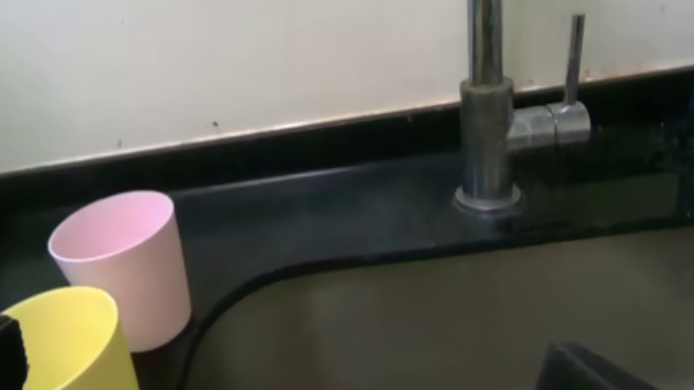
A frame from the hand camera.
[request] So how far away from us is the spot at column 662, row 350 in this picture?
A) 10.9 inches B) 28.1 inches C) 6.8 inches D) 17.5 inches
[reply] D)
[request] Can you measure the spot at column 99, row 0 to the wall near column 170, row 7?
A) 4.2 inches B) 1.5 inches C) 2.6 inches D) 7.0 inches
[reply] C)
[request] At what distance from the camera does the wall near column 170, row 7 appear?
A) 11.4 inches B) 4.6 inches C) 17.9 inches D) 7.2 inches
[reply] C)
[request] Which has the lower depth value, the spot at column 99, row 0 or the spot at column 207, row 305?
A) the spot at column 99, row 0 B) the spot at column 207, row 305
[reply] B)
